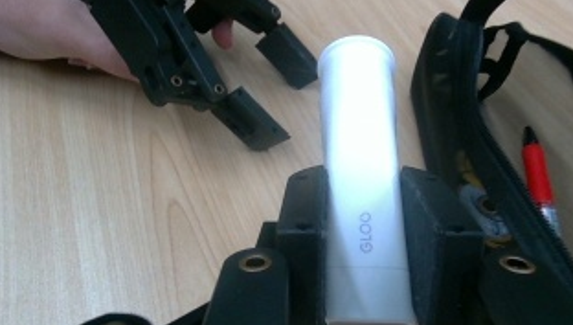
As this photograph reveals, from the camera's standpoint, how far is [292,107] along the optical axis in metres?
0.262

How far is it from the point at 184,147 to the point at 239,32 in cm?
11.5

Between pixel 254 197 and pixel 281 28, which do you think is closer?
pixel 254 197

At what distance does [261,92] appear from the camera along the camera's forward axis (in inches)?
10.55

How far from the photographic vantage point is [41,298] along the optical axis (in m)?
0.181

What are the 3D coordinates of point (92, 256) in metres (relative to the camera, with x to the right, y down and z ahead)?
(-0.090, 0.044, 0.194)

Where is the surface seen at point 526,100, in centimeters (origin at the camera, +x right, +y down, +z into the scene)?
(17.7, -4.6, 28.1)

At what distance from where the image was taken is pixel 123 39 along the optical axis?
194 mm

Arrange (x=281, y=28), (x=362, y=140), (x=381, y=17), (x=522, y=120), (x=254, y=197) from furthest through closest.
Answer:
(x=381, y=17) → (x=522, y=120) → (x=281, y=28) → (x=254, y=197) → (x=362, y=140)

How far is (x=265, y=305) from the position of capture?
61 mm

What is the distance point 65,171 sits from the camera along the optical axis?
0.729 feet

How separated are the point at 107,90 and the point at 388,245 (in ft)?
0.743

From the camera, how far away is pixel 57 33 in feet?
0.741

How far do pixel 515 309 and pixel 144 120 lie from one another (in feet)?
0.756

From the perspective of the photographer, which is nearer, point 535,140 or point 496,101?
point 535,140

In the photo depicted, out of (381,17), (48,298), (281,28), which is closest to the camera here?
(48,298)

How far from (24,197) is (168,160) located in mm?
70

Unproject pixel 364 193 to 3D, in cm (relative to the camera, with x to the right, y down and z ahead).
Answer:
(2.0, 0.8, 9.8)

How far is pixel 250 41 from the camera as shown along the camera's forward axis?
30.0cm

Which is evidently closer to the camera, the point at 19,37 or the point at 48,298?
the point at 48,298

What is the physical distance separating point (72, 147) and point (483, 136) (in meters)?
0.211

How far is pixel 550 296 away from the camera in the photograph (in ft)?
0.188
